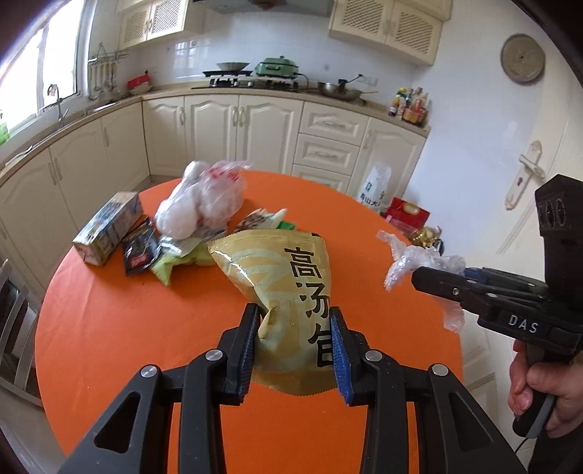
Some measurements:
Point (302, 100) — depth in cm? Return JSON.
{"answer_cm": 112}
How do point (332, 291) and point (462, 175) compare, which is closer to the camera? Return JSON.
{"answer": "point (332, 291)"}
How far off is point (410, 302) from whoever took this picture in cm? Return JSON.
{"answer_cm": 27}
